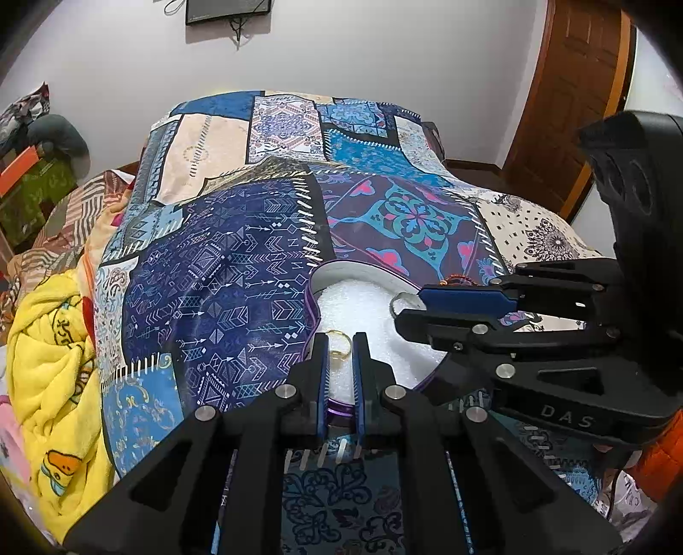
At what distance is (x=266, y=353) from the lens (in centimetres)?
15.7

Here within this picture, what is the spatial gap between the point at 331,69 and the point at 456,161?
1219 mm

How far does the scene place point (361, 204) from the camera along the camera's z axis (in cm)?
25.7

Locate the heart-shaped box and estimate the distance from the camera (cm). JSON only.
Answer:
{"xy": [318, 273], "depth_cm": 16.7}

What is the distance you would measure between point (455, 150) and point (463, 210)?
5.928ft

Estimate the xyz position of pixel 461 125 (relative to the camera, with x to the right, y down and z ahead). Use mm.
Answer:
(858, -1086, 1535)

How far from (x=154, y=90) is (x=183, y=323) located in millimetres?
1421

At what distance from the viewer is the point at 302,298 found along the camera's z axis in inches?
7.42

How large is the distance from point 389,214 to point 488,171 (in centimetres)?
224.5

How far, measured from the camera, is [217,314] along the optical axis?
6.82 inches

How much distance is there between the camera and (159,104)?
2.870 ft

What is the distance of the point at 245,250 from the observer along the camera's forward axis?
0.673 feet

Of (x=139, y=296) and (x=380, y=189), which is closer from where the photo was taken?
(x=139, y=296)

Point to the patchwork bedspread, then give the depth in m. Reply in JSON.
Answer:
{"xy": [239, 273], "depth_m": 0.195}

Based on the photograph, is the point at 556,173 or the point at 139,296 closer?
the point at 139,296

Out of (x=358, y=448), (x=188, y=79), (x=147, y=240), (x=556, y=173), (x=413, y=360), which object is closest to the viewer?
(x=358, y=448)

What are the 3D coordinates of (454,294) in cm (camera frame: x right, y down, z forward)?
(6.3, 1.1, 13.8)

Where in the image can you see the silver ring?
[404,296]

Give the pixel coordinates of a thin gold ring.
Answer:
[340,344]

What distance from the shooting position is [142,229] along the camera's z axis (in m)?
0.25

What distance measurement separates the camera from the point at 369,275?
0.595 ft
